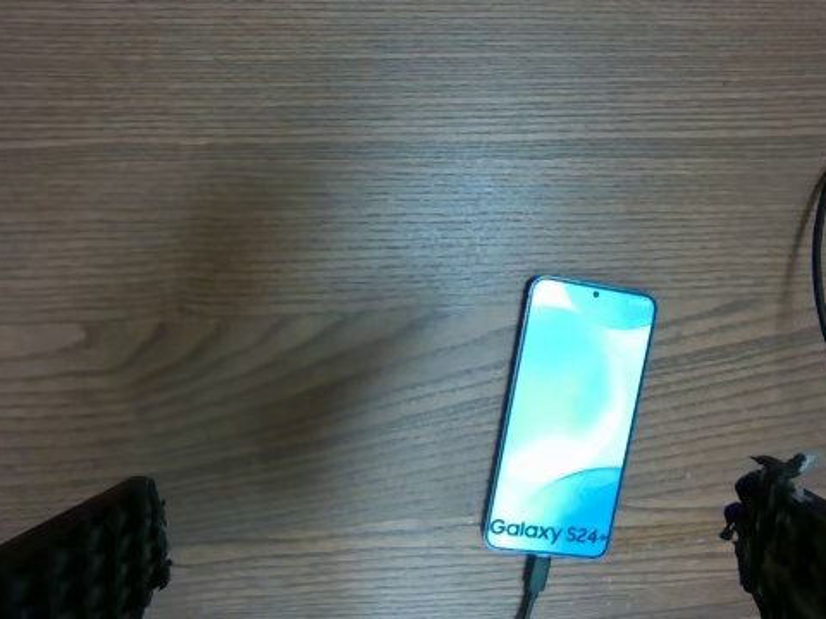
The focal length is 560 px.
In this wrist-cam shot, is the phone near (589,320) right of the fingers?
yes

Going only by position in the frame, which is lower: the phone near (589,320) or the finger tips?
the finger tips

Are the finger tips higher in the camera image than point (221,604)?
yes

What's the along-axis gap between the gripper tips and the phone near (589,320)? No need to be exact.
roughly 21 cm

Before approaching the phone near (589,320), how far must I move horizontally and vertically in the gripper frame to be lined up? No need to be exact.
right by 9 cm, then down by 7 cm

